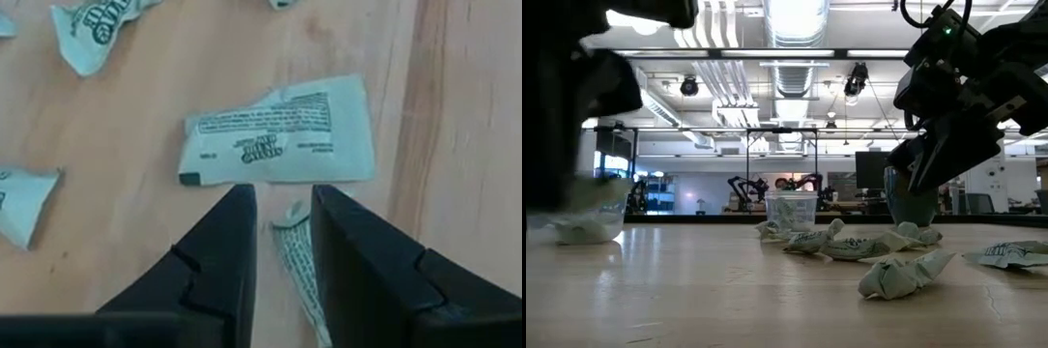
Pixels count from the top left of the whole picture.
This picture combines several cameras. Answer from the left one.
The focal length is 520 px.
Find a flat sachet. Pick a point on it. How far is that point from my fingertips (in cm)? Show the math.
Where the fingertips would meet: pixel (292, 211), depth ≈ 10.9 cm
Flat sachet: pixel (280, 136), depth ≈ 16.3 cm
Ahead = object depth - fingertip depth = 16.3 - 10.9 = 5.4 cm
Right of the fingertips ≈ 0.1 cm
Down from the fingertips ≈ -1.5 cm
Distance = sqrt(ahead^2 + right^2 + down^2) = sqrt(5.4^2 + 0.1^2 + (-1.5)^2) = 5.6 cm
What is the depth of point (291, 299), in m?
0.148
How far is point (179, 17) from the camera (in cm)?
19.9
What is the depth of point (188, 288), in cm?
6.4
